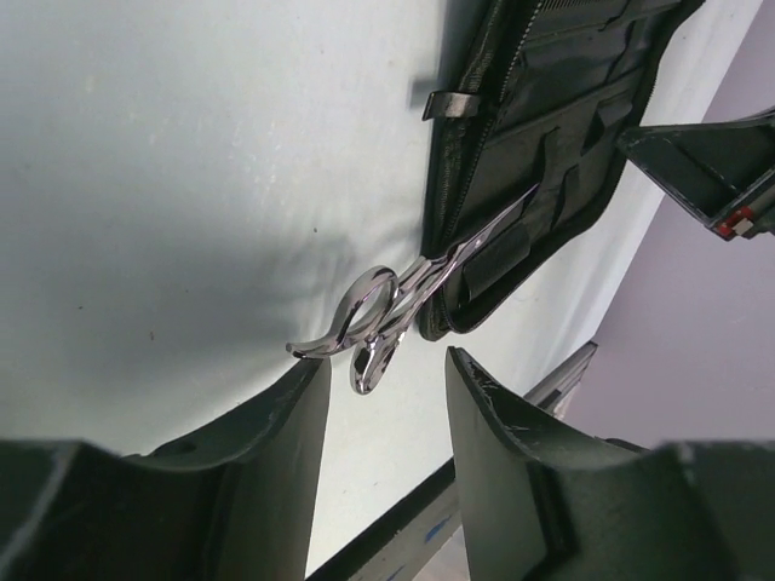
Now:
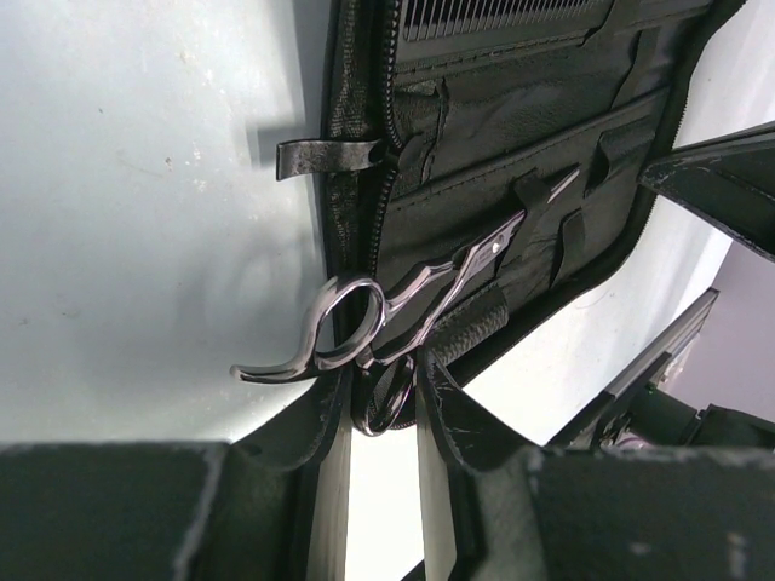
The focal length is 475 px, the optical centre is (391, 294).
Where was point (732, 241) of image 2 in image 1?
[612, 297]
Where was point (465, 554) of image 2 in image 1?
on the gripper
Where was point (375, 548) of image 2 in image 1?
hidden
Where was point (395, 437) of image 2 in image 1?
hidden
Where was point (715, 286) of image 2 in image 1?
[595, 339]
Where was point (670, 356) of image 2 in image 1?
[559, 394]
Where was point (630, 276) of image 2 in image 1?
[553, 286]
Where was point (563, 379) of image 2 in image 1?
hidden
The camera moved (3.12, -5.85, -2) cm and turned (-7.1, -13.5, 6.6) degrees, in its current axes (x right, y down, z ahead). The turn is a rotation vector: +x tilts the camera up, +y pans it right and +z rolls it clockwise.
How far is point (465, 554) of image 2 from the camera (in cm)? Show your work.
In image 1: it moves with the camera, so can't triangulate
Depth by eye: about 6.1 cm
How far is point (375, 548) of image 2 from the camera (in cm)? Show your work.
In image 1: hidden, so can't triangulate
Depth by eye: about 24.6 cm
